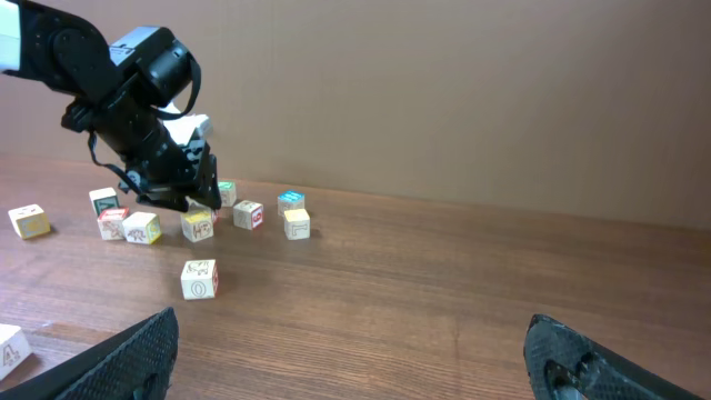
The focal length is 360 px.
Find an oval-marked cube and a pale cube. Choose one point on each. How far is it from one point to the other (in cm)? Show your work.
Oval-marked cube: at (28, 217), depth ≈ 45.0 cm
Pale cube: at (297, 220), depth ≈ 48.0 cm
Gap across the image ≈ 33.5 cm
Depth gap = 48.0 - 45.0 = 3.0 cm
Total distance = sqrt(gap across the image^2 + depth gap^2) = sqrt(33.5^2 + 3.0^2) = 33.6 cm
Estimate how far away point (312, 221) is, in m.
0.535
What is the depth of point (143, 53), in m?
0.352
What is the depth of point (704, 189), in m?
0.557
